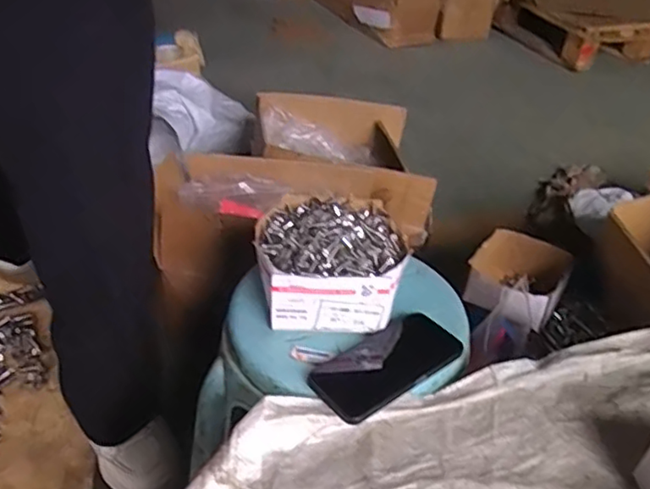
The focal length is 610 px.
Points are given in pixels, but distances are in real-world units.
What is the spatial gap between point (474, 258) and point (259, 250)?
18.23 inches

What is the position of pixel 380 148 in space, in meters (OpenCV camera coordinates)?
(0.131, -0.225, 1.441)

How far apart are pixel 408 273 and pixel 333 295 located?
15.3cm

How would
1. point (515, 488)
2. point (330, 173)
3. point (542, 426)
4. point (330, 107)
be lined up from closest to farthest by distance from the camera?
point (515, 488) → point (542, 426) → point (330, 173) → point (330, 107)

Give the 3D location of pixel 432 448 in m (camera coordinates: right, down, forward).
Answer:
(0.101, 0.192, 0.567)

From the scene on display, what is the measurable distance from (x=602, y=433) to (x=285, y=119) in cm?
97.7

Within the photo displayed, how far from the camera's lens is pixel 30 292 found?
1173 mm

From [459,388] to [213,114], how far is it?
1100 millimetres

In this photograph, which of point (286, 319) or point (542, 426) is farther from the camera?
point (286, 319)

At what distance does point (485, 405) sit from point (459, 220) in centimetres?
102.2

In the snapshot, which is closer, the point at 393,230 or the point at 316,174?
the point at 393,230

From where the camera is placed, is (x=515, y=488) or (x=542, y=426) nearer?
(x=515, y=488)

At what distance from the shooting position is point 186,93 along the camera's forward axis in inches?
58.93

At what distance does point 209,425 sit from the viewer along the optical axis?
2.407ft

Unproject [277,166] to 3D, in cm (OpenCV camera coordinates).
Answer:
(-8.9, -14.4, 113.8)

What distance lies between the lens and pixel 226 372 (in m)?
0.698

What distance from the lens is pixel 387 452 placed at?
56.1cm

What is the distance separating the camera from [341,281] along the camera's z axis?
62.6cm

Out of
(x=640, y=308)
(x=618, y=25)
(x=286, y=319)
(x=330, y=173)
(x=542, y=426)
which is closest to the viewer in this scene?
(x=542, y=426)

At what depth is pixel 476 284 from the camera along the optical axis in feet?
3.306

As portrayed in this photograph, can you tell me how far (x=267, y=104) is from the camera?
1.354m

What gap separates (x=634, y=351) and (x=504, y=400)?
0.201 meters

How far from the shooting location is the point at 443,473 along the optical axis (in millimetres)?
538
